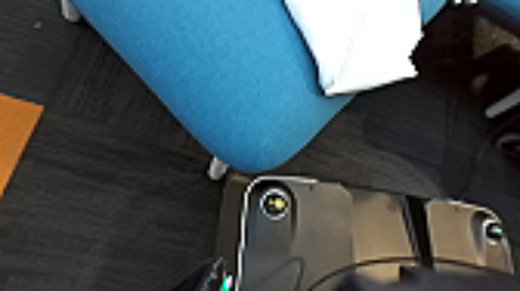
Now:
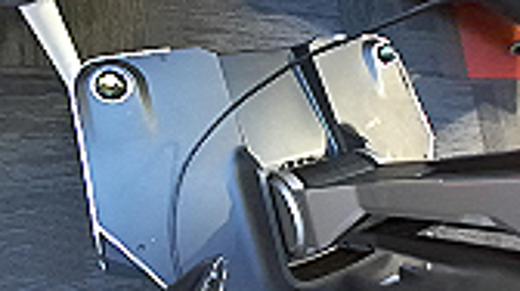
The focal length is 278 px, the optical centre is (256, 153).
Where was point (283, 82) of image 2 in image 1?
[392, 226]
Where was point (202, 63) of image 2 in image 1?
[340, 200]
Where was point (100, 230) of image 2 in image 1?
out of view
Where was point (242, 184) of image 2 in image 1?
out of view
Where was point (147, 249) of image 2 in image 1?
out of view
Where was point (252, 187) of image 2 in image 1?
out of view
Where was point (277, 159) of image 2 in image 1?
out of view
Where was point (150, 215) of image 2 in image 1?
out of view
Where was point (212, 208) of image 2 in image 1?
out of view
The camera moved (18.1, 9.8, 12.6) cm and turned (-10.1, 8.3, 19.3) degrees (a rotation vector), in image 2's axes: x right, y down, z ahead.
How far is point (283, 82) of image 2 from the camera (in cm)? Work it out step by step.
Same point in image 1: (392, 226)
Lens distortion: small
Without the rotation = (392, 226) rotated by (10.1, -8.3, -19.3) degrees = (351, 135)
Parallax in x = 351 - 283 = 68 px
Pixels from centre = 351 - 256 = 95 px
Depth = (focal length * move right - pixels from centre * move ahead) / parallax = (278 * 18.1 - 95 * 12.6) / 68 = (5031.8 - 1197) / 68 = 3834.8 / 68 = 56.4 cm
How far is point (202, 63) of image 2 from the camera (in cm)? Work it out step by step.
Same point in image 1: (340, 200)
Lens distortion: small
Without the rotation = (340, 200) rotated by (10.1, -8.3, -19.3) degrees = (300, 128)
Parallax in x = 300 - 202 = 98 px
Pixels from centre = 300 - 256 = 44 px
Depth = (focal length * move right - pixels from centre * move ahead) / parallax = (278 * 18.1 - 44 * 12.6) / 98 = (5031.8 - 554.4) / 98 = 4477.4 / 98 = 45.7 cm
